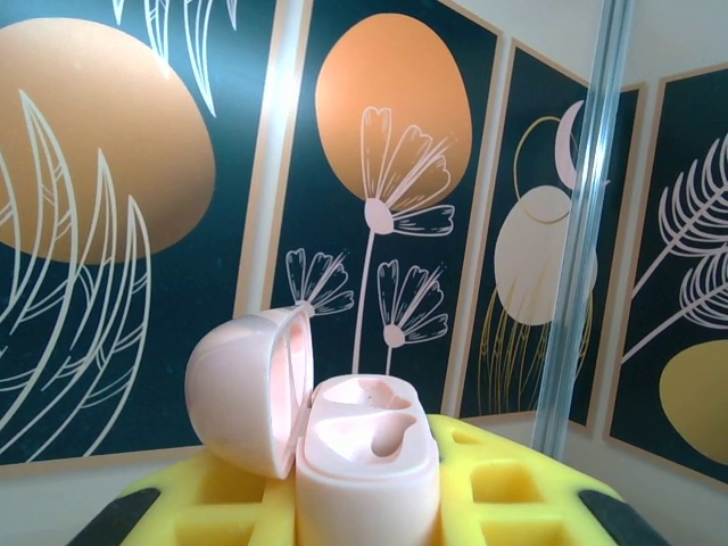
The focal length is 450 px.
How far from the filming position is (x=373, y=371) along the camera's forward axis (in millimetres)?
634

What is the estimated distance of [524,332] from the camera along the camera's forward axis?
80.6cm

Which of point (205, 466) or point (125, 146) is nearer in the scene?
point (205, 466)

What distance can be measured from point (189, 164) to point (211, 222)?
0.211ft

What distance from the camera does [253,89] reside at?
501 mm

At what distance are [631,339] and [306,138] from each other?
0.630 meters

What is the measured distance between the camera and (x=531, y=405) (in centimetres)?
84.2

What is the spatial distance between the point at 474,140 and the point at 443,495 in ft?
2.264

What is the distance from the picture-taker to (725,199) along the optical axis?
66.6 centimetres

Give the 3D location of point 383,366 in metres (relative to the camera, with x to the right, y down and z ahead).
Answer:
(0.032, 0.130, 0.643)

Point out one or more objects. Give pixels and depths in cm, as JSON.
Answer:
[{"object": "hinged lid", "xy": [245, 393], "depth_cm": 6.1}]

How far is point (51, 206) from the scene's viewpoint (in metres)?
0.415

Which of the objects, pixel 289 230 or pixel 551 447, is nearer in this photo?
pixel 289 230

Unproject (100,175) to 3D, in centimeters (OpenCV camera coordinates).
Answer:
(-25.3, -9.7, 43.2)

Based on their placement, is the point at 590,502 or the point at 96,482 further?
the point at 96,482

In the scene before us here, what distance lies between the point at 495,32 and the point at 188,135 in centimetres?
50.1

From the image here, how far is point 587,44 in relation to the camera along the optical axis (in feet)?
2.677

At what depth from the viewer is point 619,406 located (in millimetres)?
764
